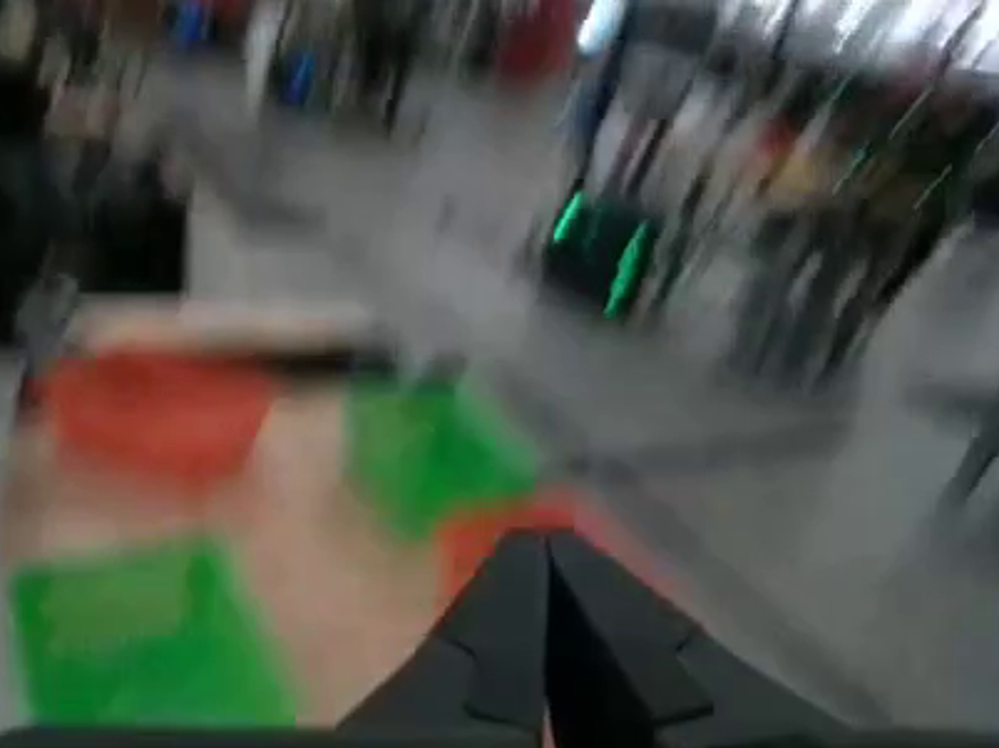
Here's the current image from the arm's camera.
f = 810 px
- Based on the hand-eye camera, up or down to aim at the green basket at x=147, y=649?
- down
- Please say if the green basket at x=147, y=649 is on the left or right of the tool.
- left
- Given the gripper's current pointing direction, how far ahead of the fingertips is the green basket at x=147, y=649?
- 30.1 cm
